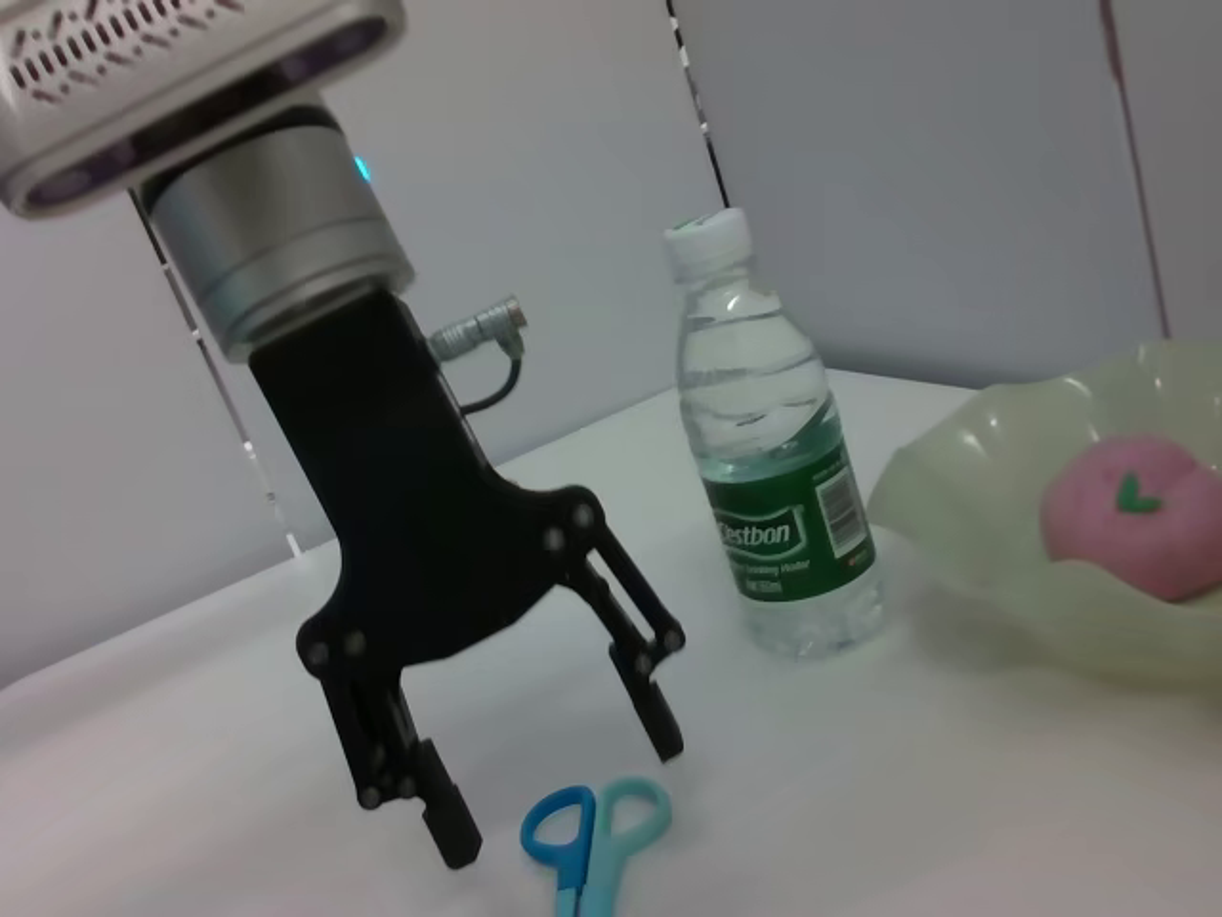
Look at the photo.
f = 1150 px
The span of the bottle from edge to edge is 0.059 m.
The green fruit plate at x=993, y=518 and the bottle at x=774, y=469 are 0.110 m apart.
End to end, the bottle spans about 0.178 m.
